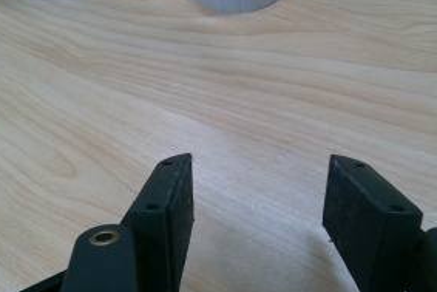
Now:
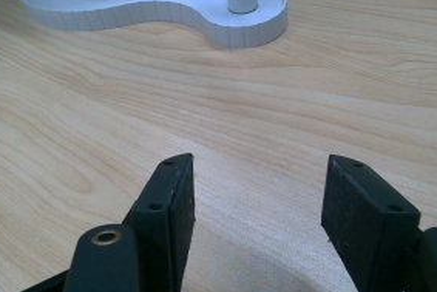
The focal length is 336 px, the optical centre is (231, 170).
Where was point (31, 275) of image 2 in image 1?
[11, 271]
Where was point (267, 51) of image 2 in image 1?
[266, 16]
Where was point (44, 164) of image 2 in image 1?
[21, 146]
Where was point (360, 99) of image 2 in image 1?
[370, 67]
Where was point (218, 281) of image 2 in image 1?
[220, 272]
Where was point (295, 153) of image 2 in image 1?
[300, 128]
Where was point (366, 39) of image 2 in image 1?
[374, 0]
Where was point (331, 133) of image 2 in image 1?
[339, 105]
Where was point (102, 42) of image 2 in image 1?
[83, 10]
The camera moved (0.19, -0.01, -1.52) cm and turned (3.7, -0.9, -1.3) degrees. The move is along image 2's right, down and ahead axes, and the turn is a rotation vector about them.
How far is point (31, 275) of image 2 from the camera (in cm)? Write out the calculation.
In image 1: (11, 271)
Lens distortion: small
Without the rotation = (11, 271) rotated by (-3.7, 0.9, 1.3) degrees = (11, 289)
Disparity in x = 11 − 31 = -20 px
Pixels from centre = 11 − 231 = -220 px
Depth = (focal length × move right − pixels from centre × move ahead) / disparity = (336 × 0.19 − (-220) × (-1.52)) / (-20) = (63.84 − 334.4) / (-20) = -270.56 / (-20) = 13.5 cm
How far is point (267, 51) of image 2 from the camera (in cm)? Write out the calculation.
In image 1: (266, 16)
Lens distortion: small
Without the rotation = (266, 16) rotated by (-3.7, 0.9, 1.3) degrees = (273, 42)
Disparity in y = 42 − 51 = -9 px, too small to triangulate
Estimated depth ≈ 21.2 cm
